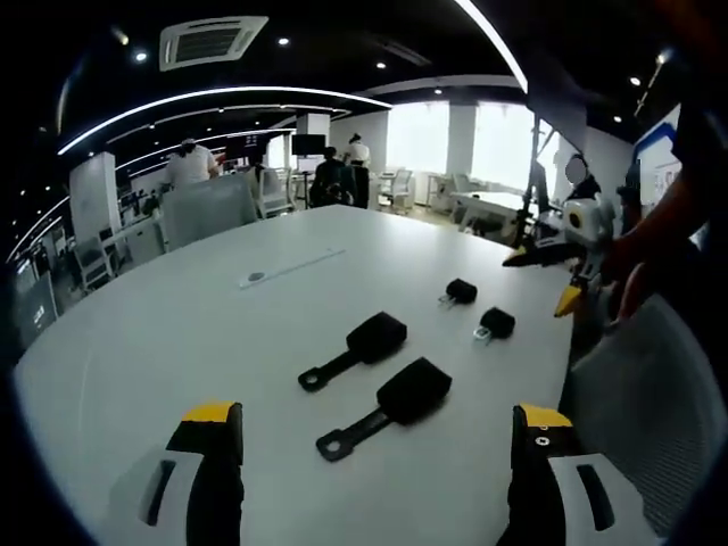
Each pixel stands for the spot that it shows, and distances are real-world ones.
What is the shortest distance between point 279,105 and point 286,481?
22.145 ft

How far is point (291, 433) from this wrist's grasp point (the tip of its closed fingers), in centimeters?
16.0

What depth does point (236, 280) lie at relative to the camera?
47.4cm

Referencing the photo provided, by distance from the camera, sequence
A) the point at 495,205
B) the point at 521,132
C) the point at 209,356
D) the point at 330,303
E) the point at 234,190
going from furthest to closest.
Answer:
the point at 521,132
the point at 495,205
the point at 234,190
the point at 330,303
the point at 209,356

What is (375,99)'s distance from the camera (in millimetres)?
4782

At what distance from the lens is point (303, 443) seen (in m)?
0.20

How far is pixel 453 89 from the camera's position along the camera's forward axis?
12.075 ft

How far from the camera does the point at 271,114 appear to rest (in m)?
5.10

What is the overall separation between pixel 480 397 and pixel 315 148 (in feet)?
12.81

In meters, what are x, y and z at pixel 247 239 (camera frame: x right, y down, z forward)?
(-0.432, -0.170, 0.726)

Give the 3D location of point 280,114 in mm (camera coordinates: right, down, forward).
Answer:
(-2719, -5051, 5202)

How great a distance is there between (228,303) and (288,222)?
58.2 centimetres

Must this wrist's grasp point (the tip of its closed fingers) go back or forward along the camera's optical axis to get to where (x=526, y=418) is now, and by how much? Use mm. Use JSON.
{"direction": "back", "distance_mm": 35}

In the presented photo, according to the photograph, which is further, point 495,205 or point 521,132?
point 521,132

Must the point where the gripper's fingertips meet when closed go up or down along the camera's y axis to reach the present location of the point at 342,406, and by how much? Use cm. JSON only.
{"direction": "down", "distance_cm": 7.2}

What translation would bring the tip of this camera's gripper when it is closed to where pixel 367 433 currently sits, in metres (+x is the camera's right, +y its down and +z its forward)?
(-0.010, 0.090, 0.100)

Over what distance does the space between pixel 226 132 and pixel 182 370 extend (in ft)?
25.93

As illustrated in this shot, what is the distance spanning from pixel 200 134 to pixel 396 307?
7843mm

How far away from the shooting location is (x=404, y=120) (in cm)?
468.8

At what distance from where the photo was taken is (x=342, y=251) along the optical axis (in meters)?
0.62

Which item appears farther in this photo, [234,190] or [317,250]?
[234,190]

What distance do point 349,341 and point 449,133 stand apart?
5.42m

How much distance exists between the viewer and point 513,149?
3513 mm

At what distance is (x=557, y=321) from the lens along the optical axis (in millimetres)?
376

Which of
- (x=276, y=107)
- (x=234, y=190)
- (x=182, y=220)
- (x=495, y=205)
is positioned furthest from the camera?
(x=276, y=107)

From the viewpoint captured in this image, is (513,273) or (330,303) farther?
(513,273)

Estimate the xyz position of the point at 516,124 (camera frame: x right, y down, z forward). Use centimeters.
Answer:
(277.1, -321.4, 326.1)
